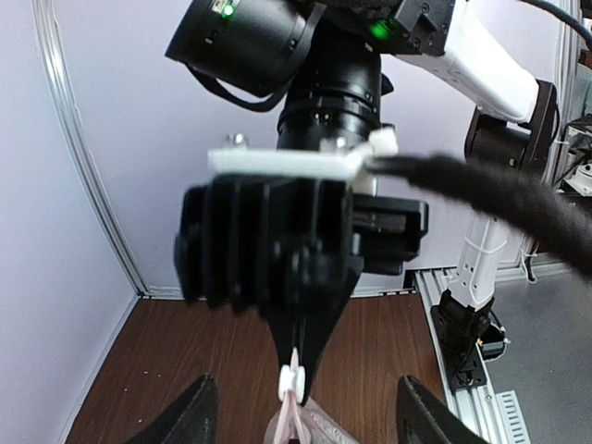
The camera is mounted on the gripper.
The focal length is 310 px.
Which object lies further away from the lens, pixel <218, 359> or pixel <200, 404>?
Given pixel <218, 359> and pixel <200, 404>, the farther one from the lens is pixel <218, 359>.
What's the depth of pixel <110, 30> in this frame?
The range from the camera to pixel <110, 30> is 45 centimeters.
If you measured from the camera, would pixel <499, 340> or pixel <165, 180> be closer?
Of pixel <499, 340> and pixel <165, 180>, the camera is closer to pixel <499, 340>.
Estimate depth: pixel <416, 327>.
From the viewpoint of this photo, pixel <416, 327> is 57 centimeters away.
Need depth of pixel <411, 142> from the camera.
The z-distance from the camera to pixel <411, 142> is 54 centimeters.
Quick check: how far is pixel <411, 142> from pixel <499, 340>?
A straight line from pixel <411, 142> to pixel <499, 340> would be 42 centimeters long.
